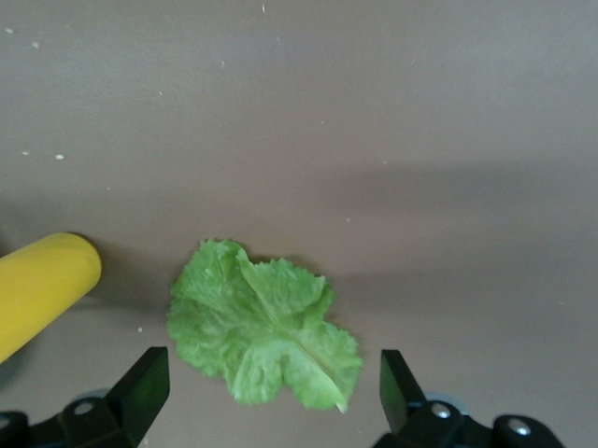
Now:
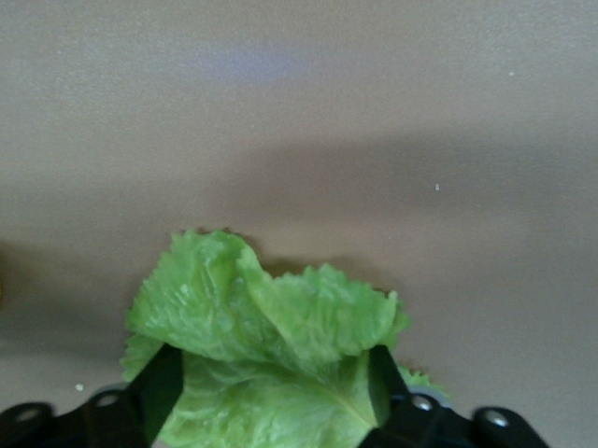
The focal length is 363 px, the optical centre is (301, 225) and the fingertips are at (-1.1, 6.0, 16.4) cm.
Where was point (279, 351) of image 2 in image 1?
[258, 308]
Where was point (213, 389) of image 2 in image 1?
[220, 331]
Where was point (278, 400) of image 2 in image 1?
[257, 338]
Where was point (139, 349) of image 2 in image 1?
[178, 307]
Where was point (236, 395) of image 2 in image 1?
[233, 335]
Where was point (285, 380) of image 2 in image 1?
[262, 326]
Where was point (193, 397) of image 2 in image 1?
[208, 335]
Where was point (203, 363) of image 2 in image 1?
[215, 314]
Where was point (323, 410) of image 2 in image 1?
[283, 344]
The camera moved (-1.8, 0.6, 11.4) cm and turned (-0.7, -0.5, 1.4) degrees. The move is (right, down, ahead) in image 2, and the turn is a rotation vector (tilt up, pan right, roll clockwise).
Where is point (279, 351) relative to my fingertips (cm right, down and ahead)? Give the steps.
Same point in image 1: (258, 308)
Lens distortion: small
With the camera's turn undone = (258, 308) rotated by (0.7, 0.5, -1.4) degrees = (263, 304)
Disparity in y = 304 - 351 = -47 px
Pixels from centre = 304 - 225 = 79 px
Depth = (focal length · move down - pixels from centre · move ahead) / disparity = (363 · 0.6 - 79 · 11.4) / (-47) = (217.8 - 900.6) / (-47) = -682.8 / (-47) = 14.5 cm
Right of the camera = (x - centre x) · depth / focal length = (279 - 301) · 14.5 / 363 = -0.9 cm
Down from the camera = (y - centre y) · depth / focal length = (351 - 225) · 14.5 / 363 = 5.0 cm
From the fingertips = (right, down, depth) - fingertips = (-0.9, 5.0, 14.5) - (-1.1, 6.0, 16.4) = (0.2, -1.0, -1.9) cm
Between the fingers? maybe
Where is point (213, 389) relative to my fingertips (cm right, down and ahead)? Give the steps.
Same point in image 1: (220, 331)
Lens distortion: small
With the camera's turn undone = (220, 331) rotated by (0.7, 0.5, -1.4) degrees = (226, 328)
Disparity in y = 328 - 389 = -61 px
Pixels from centre = 328 - 225 = 103 px
Depth = (focal length · move down - pixels from centre · move ahead) / disparity = (363 · 0.6 - 103 · 11.4) / (-61) = (217.8 - 1174.2) / (-61) = -956.4 / (-61) = 15.7 cm
Right of the camera = (x - centre x) · depth / focal length = (213 - 301) · 15.7 / 363 = -3.8 cm
Down from the camera = (y - centre y) · depth / focal length = (389 - 225) · 15.7 / 363 = 7.1 cm
From the fingertips = (right, down, depth) - fingertips = (-3.8, 7.1, 15.7) - (-1.1, 6.0, 16.4) = (-2.7, 1.1, -0.7) cm
Between the fingers? maybe
